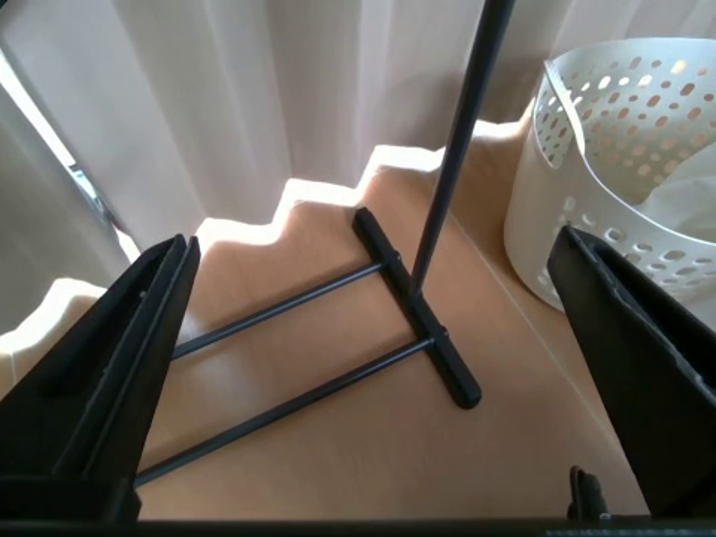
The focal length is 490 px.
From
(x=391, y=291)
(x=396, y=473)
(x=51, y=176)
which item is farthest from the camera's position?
(x=391, y=291)

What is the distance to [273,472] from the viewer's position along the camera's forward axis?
743 millimetres

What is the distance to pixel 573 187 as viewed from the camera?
63.5 cm

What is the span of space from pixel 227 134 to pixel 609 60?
0.60 meters

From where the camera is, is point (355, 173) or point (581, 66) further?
point (355, 173)

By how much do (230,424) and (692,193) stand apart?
2.537 ft

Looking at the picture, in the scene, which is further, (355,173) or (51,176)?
(355,173)

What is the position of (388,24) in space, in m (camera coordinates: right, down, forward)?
(0.048, -0.389, 0.782)

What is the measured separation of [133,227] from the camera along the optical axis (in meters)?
0.73

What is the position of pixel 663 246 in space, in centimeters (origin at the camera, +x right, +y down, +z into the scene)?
(37.1, -2.7, 61.2)

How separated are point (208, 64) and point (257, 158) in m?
0.20

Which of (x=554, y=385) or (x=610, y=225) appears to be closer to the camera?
(x=610, y=225)

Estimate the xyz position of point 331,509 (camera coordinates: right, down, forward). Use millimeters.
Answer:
(-39, 354, 720)

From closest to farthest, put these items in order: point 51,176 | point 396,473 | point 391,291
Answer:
1. point 51,176
2. point 396,473
3. point 391,291

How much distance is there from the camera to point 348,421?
784 millimetres

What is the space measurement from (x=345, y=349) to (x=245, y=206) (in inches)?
12.16

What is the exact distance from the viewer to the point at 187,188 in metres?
0.81

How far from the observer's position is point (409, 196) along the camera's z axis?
3.327ft

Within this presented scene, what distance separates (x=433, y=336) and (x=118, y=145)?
0.55m

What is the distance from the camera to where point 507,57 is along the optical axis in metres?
0.93

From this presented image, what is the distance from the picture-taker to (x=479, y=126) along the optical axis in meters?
1.09

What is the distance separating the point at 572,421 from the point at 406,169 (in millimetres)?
574

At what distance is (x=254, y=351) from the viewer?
836 mm
